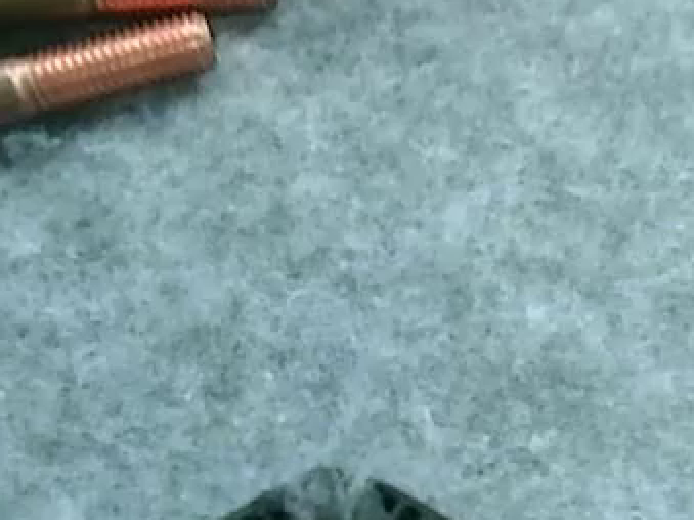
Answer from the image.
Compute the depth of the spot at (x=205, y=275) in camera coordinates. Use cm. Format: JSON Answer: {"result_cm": 14.5}
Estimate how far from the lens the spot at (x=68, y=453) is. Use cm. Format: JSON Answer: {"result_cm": 14.1}
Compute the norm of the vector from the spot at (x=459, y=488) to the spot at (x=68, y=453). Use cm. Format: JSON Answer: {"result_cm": 5.9}
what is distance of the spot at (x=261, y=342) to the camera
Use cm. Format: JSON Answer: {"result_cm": 14.2}
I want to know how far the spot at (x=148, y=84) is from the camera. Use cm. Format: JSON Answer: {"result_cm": 15.2}
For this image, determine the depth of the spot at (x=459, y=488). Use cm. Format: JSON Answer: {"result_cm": 13.5}
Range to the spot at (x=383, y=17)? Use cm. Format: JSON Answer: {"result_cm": 15.0}
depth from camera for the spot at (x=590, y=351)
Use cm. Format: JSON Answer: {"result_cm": 13.6}
